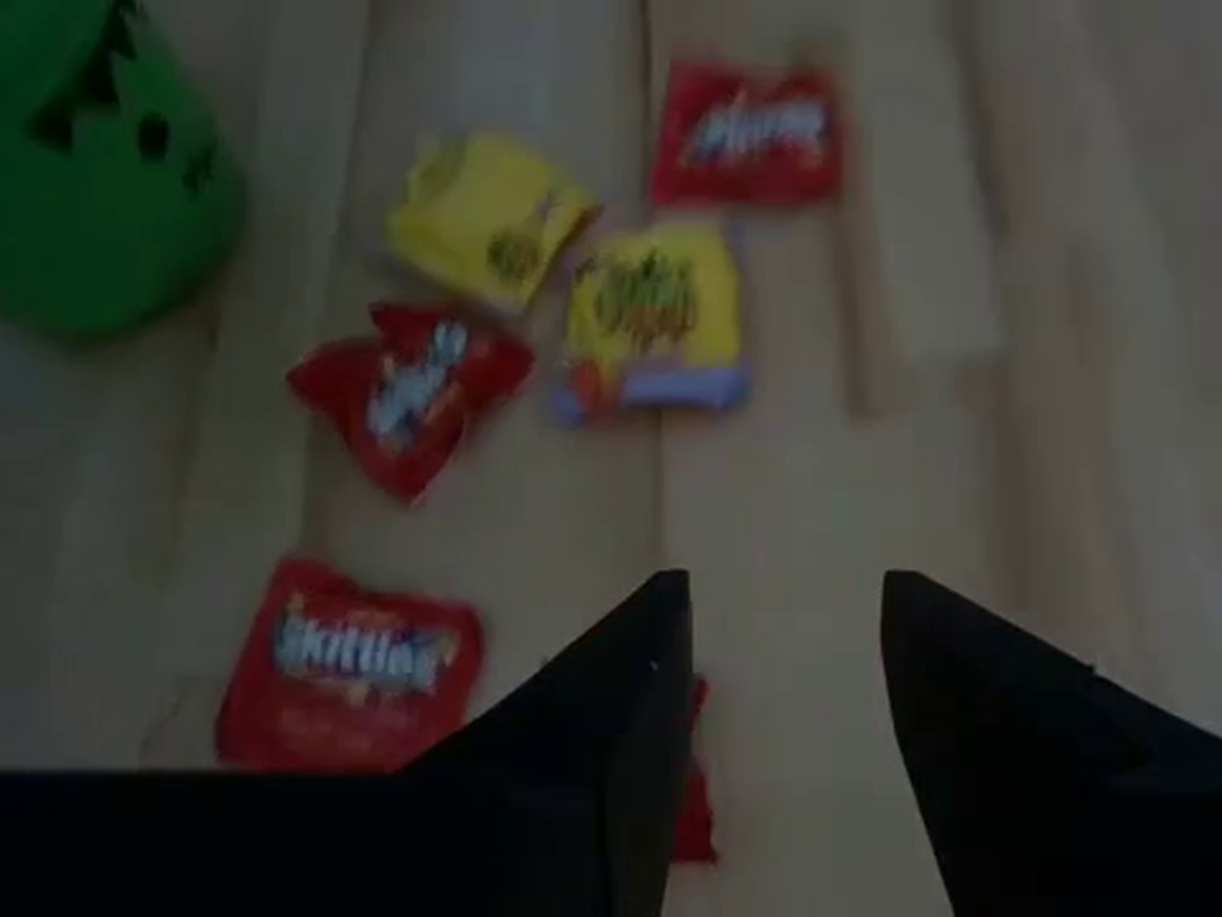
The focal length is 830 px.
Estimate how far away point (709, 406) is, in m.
0.309
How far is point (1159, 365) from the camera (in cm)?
31.7
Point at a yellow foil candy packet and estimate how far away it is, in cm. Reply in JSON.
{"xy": [487, 220], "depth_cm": 33.5}
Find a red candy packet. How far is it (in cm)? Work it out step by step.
Position in the image: (747, 126)
Edges: (660, 133), (841, 133)
Size in the image = 841 − 660 = 181 px
Actual size ≈ 7.8 cm
Distance from the camera = focal length × actual size ÷ size in the image = 830 × 7.8 ÷ 181 = 35.8 cm
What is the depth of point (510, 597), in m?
0.296
